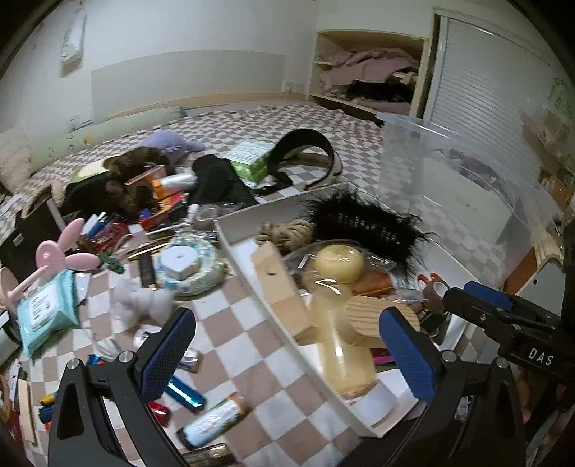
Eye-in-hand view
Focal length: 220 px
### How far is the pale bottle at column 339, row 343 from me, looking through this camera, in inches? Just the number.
7

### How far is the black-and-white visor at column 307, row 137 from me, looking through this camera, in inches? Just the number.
19

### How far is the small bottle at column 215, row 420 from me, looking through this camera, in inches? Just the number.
6

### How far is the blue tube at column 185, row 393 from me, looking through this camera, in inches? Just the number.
6

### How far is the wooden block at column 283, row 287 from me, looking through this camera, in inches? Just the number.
9

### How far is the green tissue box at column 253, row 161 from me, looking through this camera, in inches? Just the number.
18

